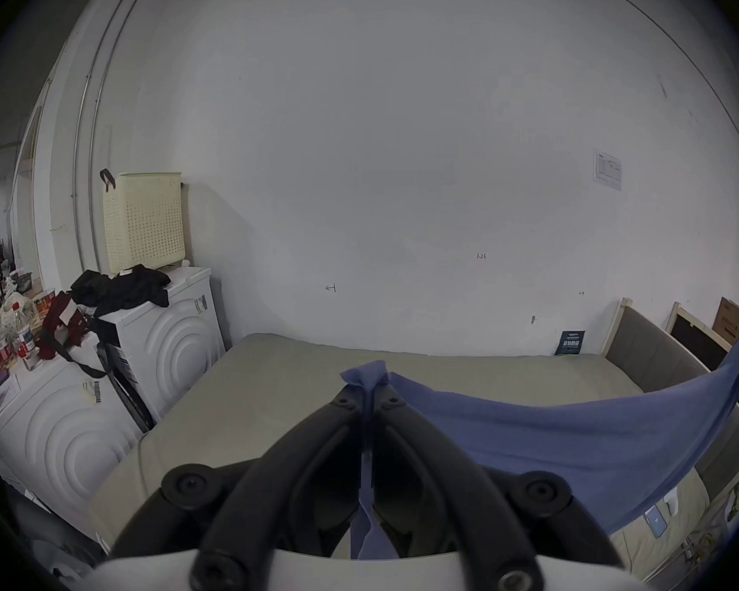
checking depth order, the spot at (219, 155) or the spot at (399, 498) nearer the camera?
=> the spot at (399, 498)
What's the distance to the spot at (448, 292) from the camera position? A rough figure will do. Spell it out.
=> forty-one inches
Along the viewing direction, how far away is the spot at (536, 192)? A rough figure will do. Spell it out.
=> thirty-two inches
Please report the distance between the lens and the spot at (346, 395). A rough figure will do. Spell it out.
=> four inches
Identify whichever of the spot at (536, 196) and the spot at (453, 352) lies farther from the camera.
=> the spot at (453, 352)
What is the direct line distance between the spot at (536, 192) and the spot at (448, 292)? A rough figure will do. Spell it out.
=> twenty-three inches
